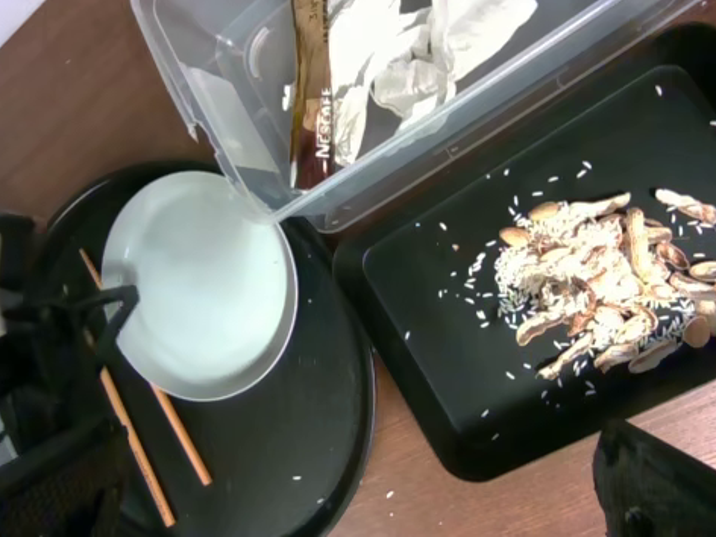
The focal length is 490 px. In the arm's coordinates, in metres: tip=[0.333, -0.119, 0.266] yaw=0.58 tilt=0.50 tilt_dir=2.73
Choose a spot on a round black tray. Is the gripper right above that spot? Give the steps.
Round black tray: pixel (282, 437)
Where the gripper would land: (467, 305)
Error right in the picture ≈ -0.145 m
Error up in the picture ≈ -0.113 m
Picture right, in the arm's axes = (cos(yaw), sin(yaw)) = (cos(0.58), sin(0.58)) = (0.836, 0.548)
Picture up, in the arm's axes = (-sin(yaw), cos(yaw)) = (-0.548, 0.836)
Move = error right × picture right + error up × picture up = -0.145 × (0.836, 0.548) + (-0.113) × (-0.548, 0.836) = (-0.059, -0.174) m
Goal = tip + move = (0.333, -0.119) + (-0.059, -0.174) = (0.274, -0.293) m
Distance to move = √((-0.059)² + (-0.174)²) = 0.184 m
Lined up (within 0.02 m)? 0.184 ≥ 0.02, so no
